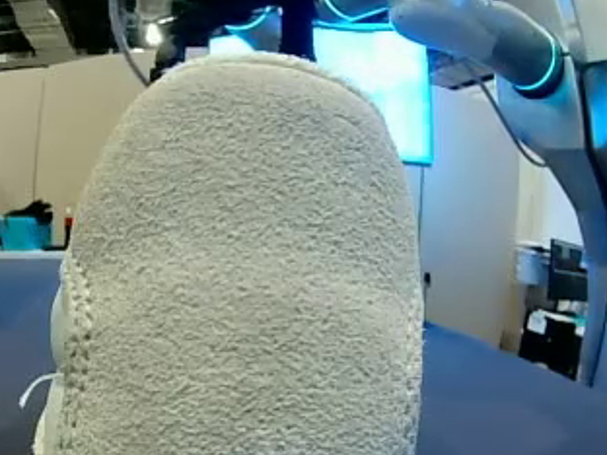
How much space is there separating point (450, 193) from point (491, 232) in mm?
428

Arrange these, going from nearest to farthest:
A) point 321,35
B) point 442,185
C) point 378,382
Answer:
point 378,382 → point 321,35 → point 442,185

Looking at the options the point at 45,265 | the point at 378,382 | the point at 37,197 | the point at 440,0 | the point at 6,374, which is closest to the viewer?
the point at 378,382

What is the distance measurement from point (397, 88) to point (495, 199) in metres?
1.410

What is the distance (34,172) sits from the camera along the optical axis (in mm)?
2109

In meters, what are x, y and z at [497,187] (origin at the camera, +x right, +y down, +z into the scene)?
(1.384, -0.331, 2.700)

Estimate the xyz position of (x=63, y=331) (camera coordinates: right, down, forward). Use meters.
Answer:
(-0.038, 0.016, 0.055)

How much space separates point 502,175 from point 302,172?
3.046 meters

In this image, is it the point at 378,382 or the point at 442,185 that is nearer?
the point at 378,382

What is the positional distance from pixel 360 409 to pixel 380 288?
20mm

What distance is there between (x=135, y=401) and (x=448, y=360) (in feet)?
1.159

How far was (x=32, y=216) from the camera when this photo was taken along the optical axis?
164.6 centimetres

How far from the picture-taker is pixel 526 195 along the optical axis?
2.775 m

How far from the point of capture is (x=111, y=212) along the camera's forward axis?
0.197 ft

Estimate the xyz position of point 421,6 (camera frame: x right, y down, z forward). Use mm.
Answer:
(161, -280, 452)

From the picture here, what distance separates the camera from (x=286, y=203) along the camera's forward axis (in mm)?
66

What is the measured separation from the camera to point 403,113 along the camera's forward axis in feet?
5.552

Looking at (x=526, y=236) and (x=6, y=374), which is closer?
(x=6, y=374)

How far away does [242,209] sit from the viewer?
63 mm

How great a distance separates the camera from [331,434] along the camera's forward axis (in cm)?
5.6

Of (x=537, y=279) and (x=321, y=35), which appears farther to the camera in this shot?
(x=537, y=279)

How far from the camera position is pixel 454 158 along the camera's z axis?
261.3cm

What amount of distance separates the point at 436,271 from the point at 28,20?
523.6cm
